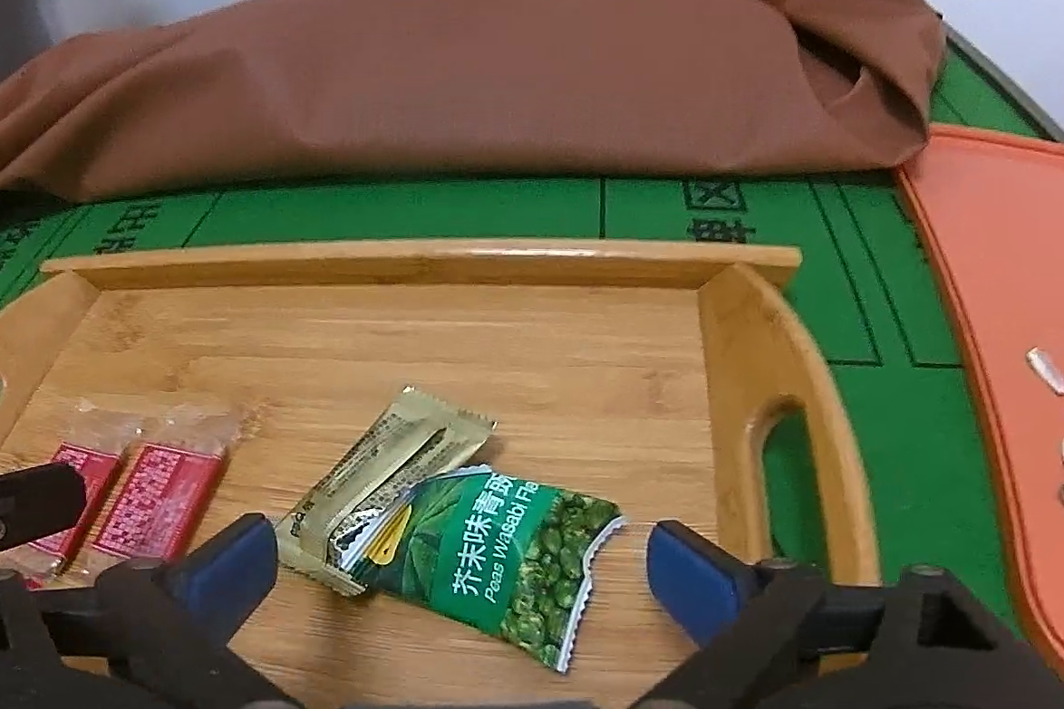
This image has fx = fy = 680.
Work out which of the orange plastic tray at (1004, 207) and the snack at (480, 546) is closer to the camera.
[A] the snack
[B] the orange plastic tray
A
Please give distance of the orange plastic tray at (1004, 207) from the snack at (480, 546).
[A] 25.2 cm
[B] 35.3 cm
B
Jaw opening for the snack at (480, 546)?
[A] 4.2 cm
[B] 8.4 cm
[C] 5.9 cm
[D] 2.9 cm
C
